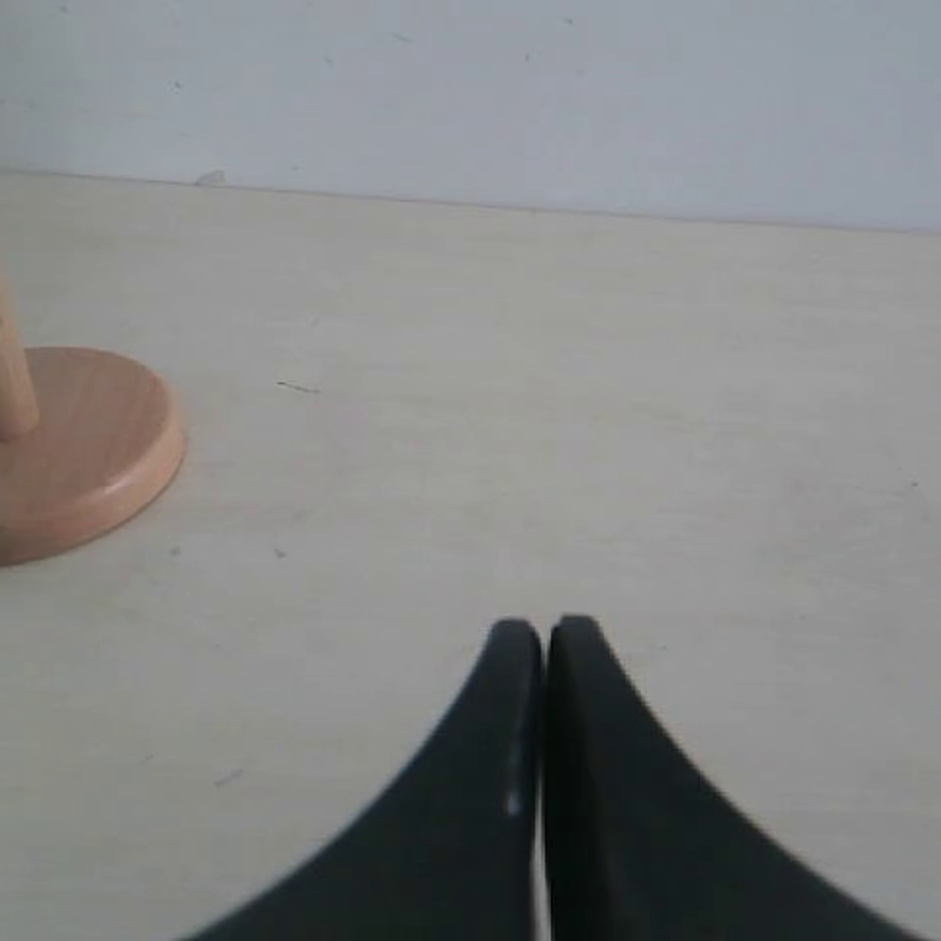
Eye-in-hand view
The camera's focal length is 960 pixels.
If I wanted my jaws lined up with the holder at pixel 48,451, how far would I slide sideways? Answer in centimeters. A rough figure will do.
20 cm to the left
If we only count the gripper's forward direction, how far is the holder at pixel 48,451 from the fingertips? Answer in centimeters. A rough figure will do.
26 cm
